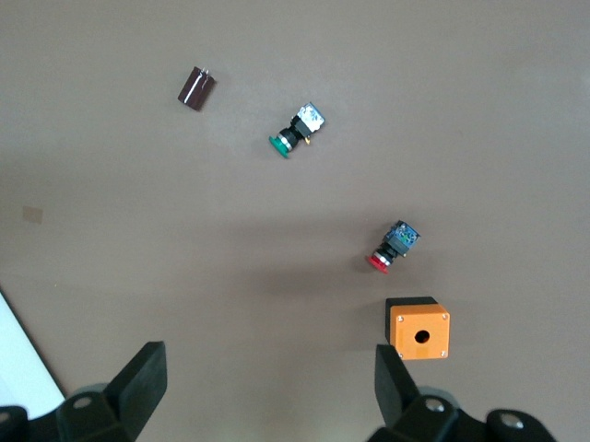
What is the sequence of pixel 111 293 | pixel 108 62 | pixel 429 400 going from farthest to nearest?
pixel 111 293 → pixel 108 62 → pixel 429 400

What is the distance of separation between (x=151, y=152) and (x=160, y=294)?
22.1 centimetres

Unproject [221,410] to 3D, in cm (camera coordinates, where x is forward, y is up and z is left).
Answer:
(60.1, -31.9, 12.8)

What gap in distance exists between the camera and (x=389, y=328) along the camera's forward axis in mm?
547

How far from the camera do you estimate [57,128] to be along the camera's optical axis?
1.704 ft

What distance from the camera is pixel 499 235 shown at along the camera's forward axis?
0.548 m

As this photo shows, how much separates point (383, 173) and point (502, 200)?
0.616ft

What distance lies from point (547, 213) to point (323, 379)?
17.36 inches

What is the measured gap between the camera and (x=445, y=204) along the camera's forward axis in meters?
0.540

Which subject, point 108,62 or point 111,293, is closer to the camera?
point 108,62

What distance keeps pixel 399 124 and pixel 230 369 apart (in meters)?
0.470

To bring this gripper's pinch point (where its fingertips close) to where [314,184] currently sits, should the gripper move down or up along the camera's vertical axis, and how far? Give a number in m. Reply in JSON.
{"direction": "up", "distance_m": 0.116}

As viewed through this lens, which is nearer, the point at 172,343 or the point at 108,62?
the point at 108,62

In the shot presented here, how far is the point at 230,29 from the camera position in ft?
1.627

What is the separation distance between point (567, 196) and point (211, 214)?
54.2 centimetres

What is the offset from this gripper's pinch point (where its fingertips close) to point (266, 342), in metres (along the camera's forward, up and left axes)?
(0.415, -0.135, 0.039)

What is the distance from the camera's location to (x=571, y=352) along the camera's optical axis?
1.906 feet

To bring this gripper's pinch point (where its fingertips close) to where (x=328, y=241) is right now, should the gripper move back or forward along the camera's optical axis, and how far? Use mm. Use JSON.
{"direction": "forward", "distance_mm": 386}

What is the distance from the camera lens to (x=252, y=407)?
60.0 cm

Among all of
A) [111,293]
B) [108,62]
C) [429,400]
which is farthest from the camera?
[111,293]

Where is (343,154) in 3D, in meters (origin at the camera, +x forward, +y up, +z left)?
(0.526, 0.101, -0.068)

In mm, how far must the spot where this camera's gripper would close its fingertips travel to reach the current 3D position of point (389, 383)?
59

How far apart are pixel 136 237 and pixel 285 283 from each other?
240 mm

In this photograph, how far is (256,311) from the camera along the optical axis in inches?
22.43

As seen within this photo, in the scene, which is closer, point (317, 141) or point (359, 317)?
point (317, 141)

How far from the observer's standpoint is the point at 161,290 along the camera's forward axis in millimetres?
563

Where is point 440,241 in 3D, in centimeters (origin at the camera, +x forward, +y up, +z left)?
(55.0, -3.0, -22.1)
